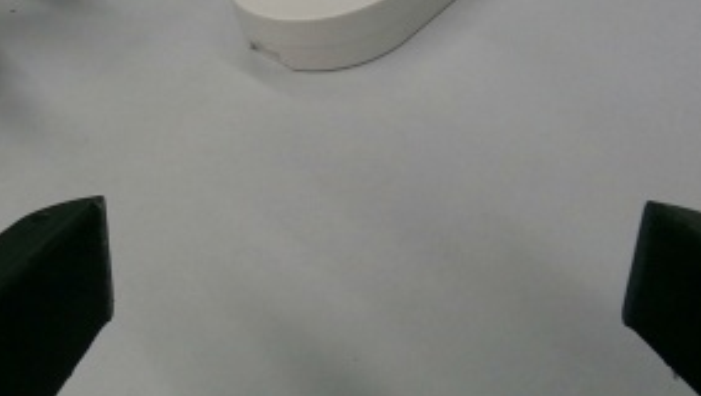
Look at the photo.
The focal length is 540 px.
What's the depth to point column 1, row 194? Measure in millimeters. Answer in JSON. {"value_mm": 236}
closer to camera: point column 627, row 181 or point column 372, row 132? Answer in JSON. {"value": "point column 627, row 181"}
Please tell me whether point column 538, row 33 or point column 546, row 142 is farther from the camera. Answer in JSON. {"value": "point column 538, row 33"}
